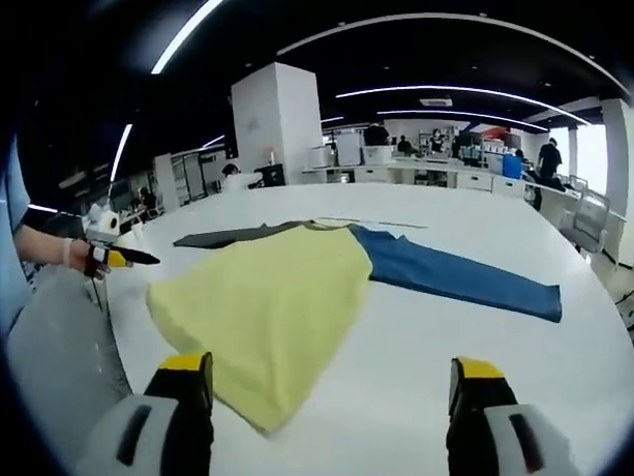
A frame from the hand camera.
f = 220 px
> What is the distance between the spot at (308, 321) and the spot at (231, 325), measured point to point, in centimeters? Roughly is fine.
The distance is about 10 centimeters.
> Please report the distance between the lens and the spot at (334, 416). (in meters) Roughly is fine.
Estimated at 0.13 meters.
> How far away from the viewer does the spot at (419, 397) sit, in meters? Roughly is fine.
I'd say 0.13 meters.
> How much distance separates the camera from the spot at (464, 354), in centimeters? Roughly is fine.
15 centimeters.
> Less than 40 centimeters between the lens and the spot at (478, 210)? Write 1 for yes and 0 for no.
0
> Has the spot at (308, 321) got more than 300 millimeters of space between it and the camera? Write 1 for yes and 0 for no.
0
